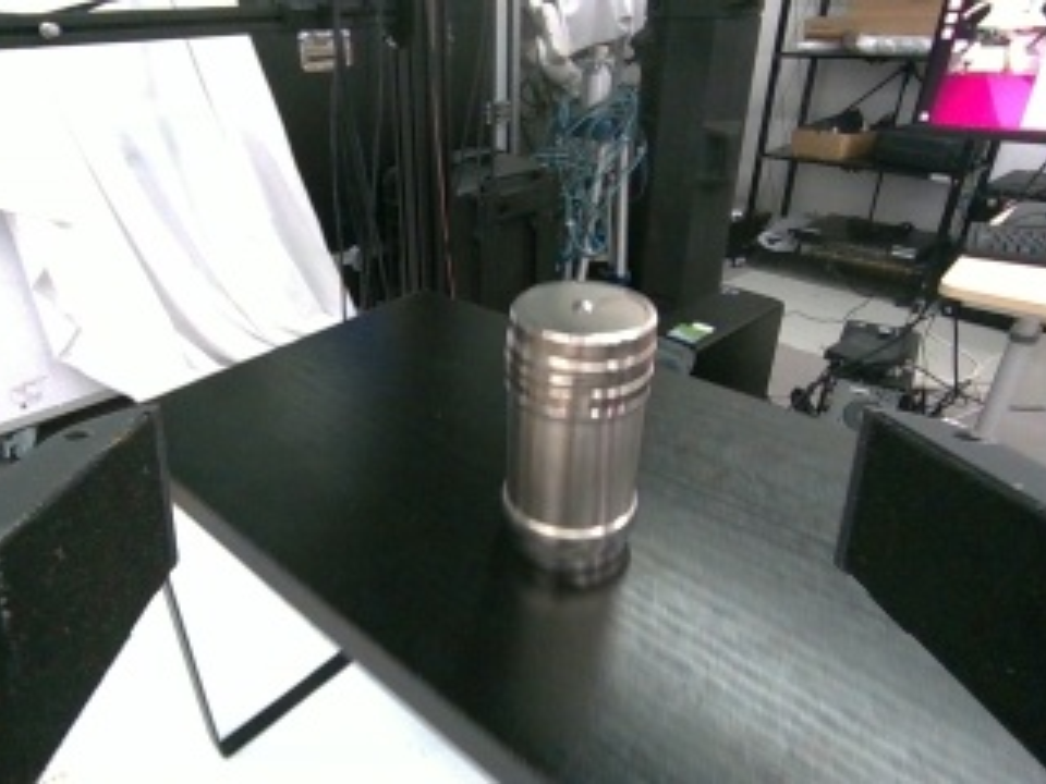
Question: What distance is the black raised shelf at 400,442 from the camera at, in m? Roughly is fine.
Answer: 0.28 m

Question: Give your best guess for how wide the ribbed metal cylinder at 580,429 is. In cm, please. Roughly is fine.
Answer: 4 cm

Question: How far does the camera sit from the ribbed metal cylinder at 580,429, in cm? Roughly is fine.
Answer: 19 cm

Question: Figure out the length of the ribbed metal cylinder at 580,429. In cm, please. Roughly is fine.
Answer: 9 cm

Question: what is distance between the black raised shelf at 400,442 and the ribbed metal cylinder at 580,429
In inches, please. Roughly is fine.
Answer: 4 in

